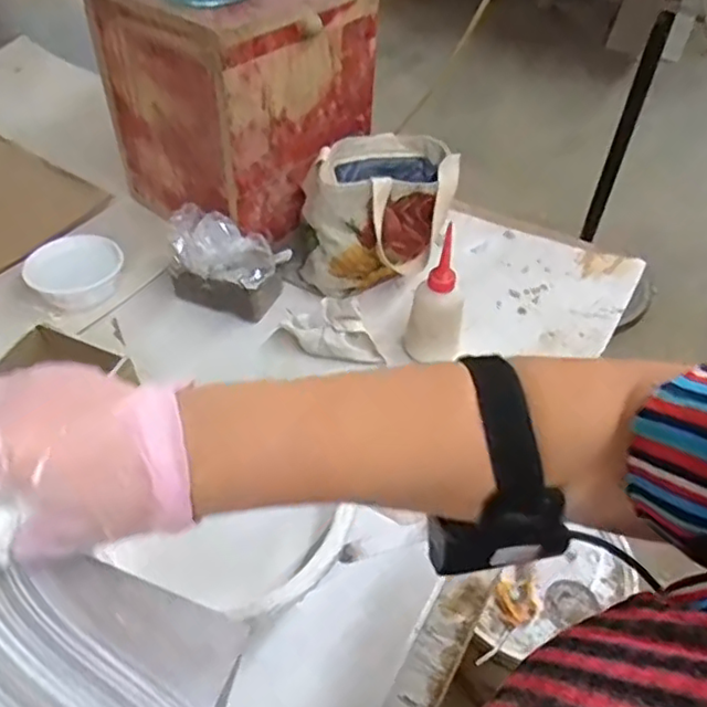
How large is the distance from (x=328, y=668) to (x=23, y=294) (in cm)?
58.5

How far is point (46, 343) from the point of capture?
662 millimetres

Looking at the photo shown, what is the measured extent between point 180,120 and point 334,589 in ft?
1.813

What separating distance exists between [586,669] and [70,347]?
572mm

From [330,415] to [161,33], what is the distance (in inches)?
23.66

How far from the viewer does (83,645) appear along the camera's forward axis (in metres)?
0.269

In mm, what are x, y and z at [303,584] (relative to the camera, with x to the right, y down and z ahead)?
(-39, 181, 515)

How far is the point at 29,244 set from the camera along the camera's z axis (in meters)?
0.890

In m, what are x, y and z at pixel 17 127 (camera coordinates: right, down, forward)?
(-0.628, -0.422, 1.234)

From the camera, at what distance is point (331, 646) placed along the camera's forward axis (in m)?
0.562

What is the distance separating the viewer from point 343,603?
588 millimetres

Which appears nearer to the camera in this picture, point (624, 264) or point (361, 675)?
point (361, 675)

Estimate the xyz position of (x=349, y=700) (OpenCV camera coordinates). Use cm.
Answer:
(-0.3, 28.3, 53.7)

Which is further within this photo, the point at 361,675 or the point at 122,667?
the point at 361,675

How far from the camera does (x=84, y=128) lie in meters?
1.304

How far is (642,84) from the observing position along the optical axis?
4.471 feet

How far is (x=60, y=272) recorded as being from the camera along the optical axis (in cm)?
80.4

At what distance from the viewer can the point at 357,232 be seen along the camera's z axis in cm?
79.1

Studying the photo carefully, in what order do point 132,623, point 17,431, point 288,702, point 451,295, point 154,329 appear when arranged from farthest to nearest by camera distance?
point 154,329 → point 451,295 → point 288,702 → point 132,623 → point 17,431

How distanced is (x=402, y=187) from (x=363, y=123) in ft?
0.581

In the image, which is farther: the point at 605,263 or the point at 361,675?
the point at 605,263

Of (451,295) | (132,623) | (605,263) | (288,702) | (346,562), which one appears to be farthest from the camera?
(605,263)

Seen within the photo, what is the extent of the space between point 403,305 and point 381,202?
0.467 feet
